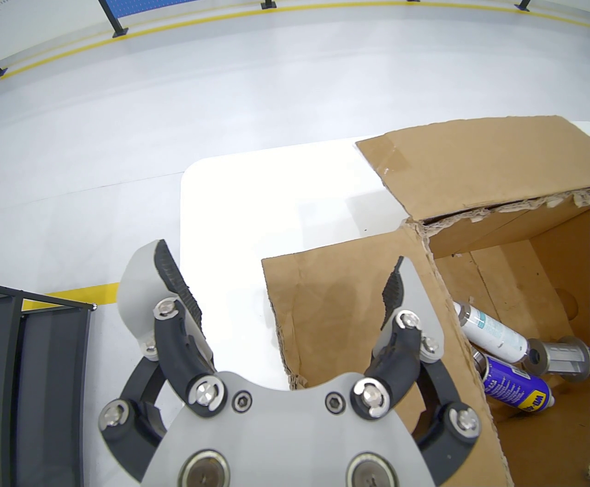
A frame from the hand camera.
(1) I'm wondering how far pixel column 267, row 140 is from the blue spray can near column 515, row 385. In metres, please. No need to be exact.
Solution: About 1.4 m, straight-line.
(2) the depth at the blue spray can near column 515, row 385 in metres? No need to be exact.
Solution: Estimated at 0.2 m.
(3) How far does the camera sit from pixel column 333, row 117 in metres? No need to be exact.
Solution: 1.4 m from the camera.
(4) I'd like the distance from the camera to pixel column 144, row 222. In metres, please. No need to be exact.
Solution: Estimated at 1.1 m.
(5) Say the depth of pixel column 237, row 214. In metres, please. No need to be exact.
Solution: Pixel column 237, row 214 sits about 0.4 m away.
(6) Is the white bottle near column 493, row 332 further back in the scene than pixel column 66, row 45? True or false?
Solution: false
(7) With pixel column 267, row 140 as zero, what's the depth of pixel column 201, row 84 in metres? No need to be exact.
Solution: Pixel column 201, row 84 sits 0.2 m further back.
